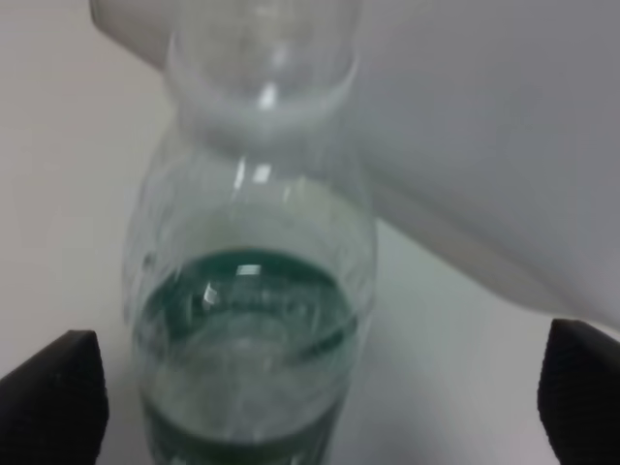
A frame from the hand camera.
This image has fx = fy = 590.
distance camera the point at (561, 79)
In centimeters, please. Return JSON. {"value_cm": 26.3}
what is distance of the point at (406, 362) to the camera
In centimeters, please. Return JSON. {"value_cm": 27.9}
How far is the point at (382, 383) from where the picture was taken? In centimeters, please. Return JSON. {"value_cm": 26.9}
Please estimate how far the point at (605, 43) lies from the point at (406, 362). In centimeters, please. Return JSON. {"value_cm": 16.2}
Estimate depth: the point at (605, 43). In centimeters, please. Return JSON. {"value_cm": 24.3}
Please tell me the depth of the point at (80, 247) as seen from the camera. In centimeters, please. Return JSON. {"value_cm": 29.7}
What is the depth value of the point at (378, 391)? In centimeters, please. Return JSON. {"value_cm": 26.5}
